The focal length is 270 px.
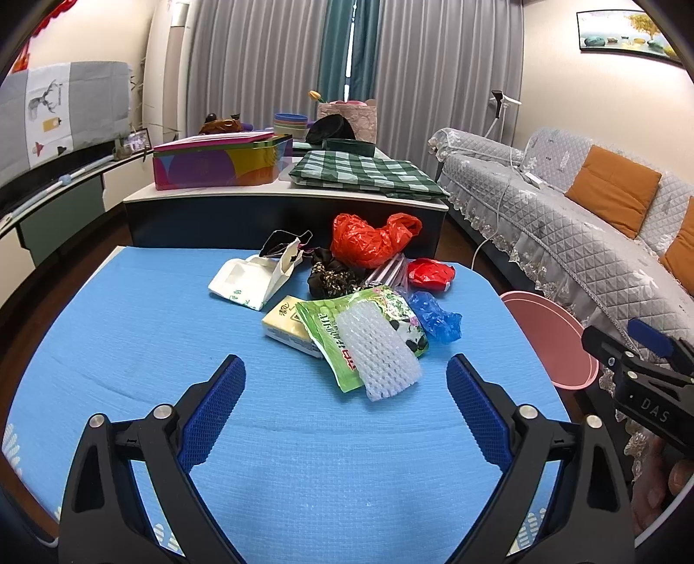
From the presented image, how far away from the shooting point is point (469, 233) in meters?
1.276

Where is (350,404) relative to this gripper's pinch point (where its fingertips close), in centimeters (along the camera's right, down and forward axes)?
(0.3, 7.5, 9.4)

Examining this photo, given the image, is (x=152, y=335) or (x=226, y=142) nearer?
(x=152, y=335)

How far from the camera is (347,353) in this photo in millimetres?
231

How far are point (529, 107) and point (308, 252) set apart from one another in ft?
8.071

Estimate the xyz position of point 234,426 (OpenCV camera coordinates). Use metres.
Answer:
(-0.096, 0.122, 0.189)

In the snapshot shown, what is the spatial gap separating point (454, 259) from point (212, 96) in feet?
7.263

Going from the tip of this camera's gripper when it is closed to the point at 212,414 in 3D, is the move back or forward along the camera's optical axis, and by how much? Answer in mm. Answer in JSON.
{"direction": "back", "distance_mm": 58}

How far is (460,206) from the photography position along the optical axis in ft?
4.419

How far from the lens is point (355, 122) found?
79.9 centimetres

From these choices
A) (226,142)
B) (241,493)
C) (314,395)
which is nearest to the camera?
(241,493)

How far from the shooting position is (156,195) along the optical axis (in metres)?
0.368

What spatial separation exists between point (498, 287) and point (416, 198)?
0.787 m

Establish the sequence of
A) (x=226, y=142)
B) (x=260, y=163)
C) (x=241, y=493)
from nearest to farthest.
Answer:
(x=241, y=493), (x=226, y=142), (x=260, y=163)

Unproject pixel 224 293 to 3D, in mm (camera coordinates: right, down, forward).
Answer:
(-159, 14, 320)

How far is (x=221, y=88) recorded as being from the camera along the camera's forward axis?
62.52 inches

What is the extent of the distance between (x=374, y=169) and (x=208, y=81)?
212.6 cm

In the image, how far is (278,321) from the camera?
0.875 ft

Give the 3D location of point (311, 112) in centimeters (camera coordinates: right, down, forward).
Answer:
(-28.3, -135.3, 180.0)

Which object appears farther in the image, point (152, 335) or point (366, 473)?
point (152, 335)

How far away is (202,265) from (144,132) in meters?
1.731

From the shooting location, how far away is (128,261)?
361 millimetres

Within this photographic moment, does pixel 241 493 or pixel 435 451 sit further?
pixel 435 451

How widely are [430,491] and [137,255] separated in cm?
55.0

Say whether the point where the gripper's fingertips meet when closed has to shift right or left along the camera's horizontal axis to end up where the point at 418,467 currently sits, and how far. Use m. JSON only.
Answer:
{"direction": "right", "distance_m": 0.059}

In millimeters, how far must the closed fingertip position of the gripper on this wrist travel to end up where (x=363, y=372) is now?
99

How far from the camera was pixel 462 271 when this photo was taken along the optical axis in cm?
43.9
